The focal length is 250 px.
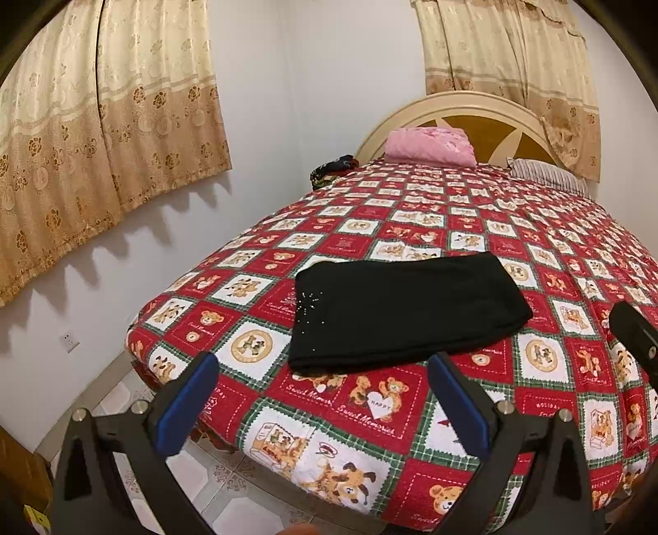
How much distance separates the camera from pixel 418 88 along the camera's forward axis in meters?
1.332

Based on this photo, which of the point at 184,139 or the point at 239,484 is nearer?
the point at 239,484

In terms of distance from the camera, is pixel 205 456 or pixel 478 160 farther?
pixel 478 160

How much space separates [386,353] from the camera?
23.9 cm

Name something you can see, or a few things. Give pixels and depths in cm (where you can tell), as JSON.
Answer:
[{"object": "striped pillow", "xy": [547, 173]}, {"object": "headboard", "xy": [472, 119], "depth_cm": 123.6}, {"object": "bed", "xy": [452, 230], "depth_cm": 49.9}, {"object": "pink folded blanket", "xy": [432, 146], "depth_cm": 120.2}]

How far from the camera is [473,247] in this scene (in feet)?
1.407

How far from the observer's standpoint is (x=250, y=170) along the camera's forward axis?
5.000 ft

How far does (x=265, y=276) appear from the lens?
0.418m

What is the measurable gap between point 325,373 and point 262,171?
1679mm

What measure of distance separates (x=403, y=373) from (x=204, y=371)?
20.4 cm

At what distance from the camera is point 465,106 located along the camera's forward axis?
121.2 cm

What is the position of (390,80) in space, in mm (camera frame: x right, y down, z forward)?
(512, -1493, 1378)

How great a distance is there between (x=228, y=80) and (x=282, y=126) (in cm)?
63.1

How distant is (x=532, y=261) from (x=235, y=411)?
1.774ft

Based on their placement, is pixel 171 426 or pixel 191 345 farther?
pixel 191 345

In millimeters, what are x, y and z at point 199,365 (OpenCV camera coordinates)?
(-50, 34, 90)

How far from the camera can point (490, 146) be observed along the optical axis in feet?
4.185

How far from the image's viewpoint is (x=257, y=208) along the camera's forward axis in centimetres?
165.7
